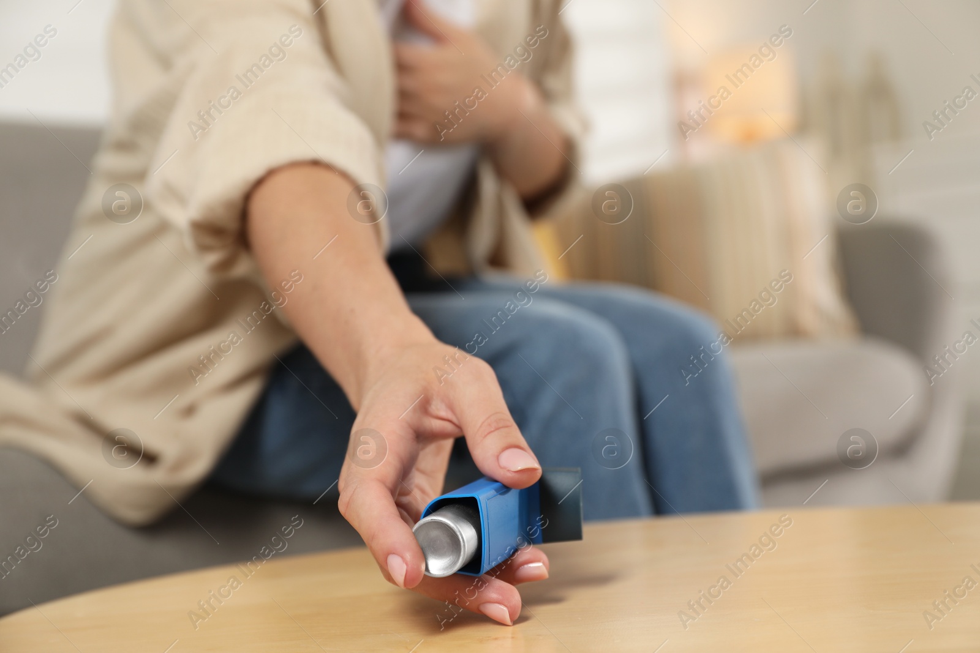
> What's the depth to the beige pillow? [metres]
about 1.68 metres
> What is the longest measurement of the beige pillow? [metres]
about 0.44 metres
